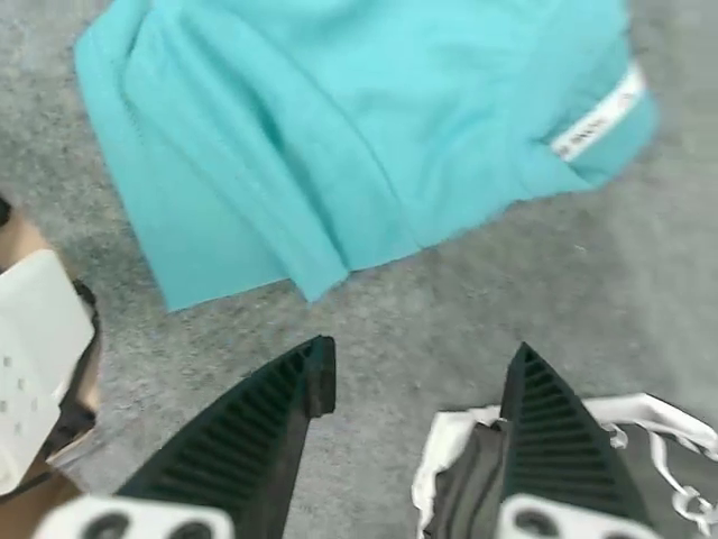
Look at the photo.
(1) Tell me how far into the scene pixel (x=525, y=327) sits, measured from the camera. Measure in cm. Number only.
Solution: 26.8
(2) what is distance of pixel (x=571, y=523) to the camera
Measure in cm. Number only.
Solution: 7.1
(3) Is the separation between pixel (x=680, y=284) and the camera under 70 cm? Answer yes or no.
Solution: yes
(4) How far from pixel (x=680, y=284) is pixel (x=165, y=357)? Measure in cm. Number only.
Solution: 26.6
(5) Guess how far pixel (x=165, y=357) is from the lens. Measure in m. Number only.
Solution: 0.242
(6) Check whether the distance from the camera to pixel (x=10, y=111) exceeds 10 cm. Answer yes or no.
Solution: yes
